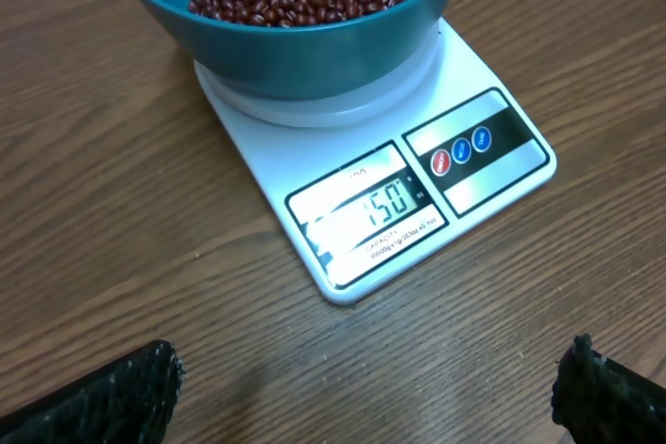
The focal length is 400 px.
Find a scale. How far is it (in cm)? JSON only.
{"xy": [386, 185], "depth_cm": 21.2}
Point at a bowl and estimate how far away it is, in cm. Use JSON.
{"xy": [299, 56], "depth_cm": 15.4}
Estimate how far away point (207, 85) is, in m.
0.226
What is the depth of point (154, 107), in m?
0.248
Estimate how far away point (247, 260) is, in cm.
21.4
